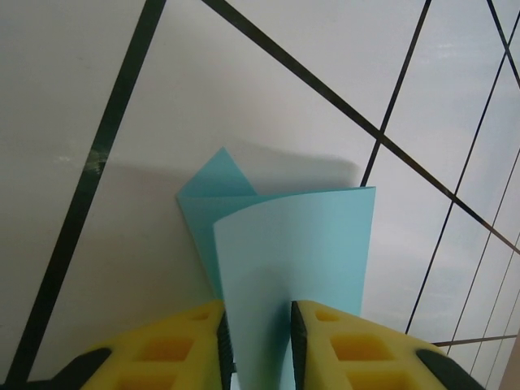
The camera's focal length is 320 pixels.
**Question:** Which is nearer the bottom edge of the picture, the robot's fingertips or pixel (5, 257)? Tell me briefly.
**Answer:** The robot's fingertips are closer to the bottom edge than pixel (5, 257).

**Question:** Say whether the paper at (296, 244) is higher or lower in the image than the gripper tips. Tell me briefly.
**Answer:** In the image, the paper at (296, 244) appears higher than the gripper tips.

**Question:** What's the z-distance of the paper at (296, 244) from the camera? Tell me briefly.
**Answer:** The camera is 10 centimeters from the paper at (296, 244).

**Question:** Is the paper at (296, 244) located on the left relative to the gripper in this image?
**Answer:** no

